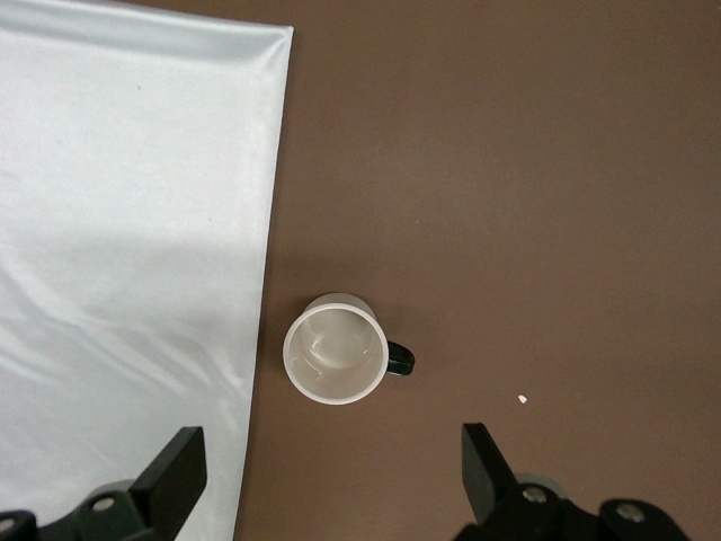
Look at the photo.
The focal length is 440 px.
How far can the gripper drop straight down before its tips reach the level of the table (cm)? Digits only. 31.3
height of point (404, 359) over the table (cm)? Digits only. 5.9
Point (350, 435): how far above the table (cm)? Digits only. 0.0
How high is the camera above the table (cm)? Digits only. 47.0
